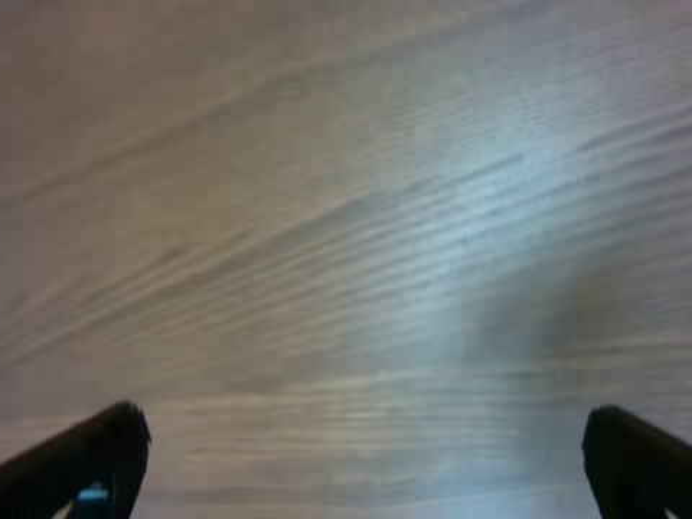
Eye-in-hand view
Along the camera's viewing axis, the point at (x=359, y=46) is 12 in out.
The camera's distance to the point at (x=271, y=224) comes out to 14 in.
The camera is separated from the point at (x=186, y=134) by 14 in.
